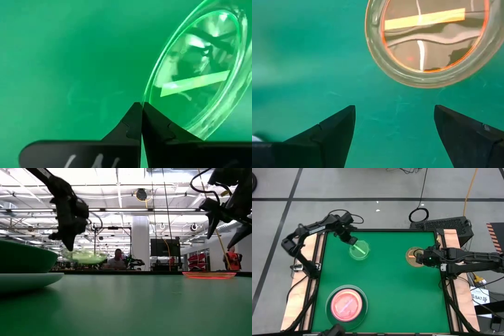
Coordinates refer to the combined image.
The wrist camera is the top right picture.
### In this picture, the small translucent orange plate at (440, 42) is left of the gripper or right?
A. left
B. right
B

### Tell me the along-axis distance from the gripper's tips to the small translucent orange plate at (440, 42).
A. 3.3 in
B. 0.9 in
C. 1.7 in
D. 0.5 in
A

